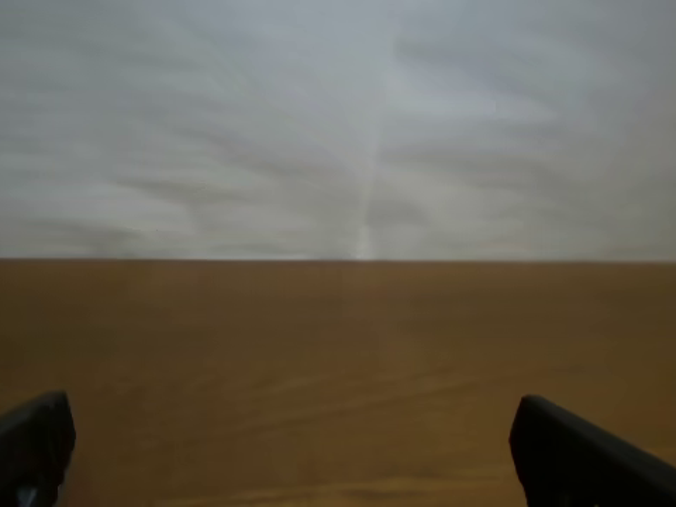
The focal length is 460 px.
Q1. In the actual world, the spot at pixel (564, 348) is how far from the spot at pixel (542, 369)?
A1. 6.7cm.

Q2. Taking depth into account, what's the distance between the spot at pixel (26, 57) and the spot at pixel (399, 473)?
A2. 57.4cm.

Q3. Checking: how far is the spot at pixel (578, 188) from my camera right now?
A3. 77.4cm.

Q4. depth check: the spot at pixel (564, 348) beyond the spot at pixel (487, 393)? True or false?
A4. True.

Q5. Tell me how far it is between the spot at pixel (487, 393) and the spot at pixel (578, 188).
A5. 46.0cm.

Q6. Distance of the spot at pixel (542, 369) from the lens?
A6. 51.4cm.

Q7. How far from the camera would you say the spot at pixel (399, 473) is?
A7. 35.2cm.

Q8. How far away from the viewer does the spot at pixel (114, 168) sit?
A8. 55.7cm.

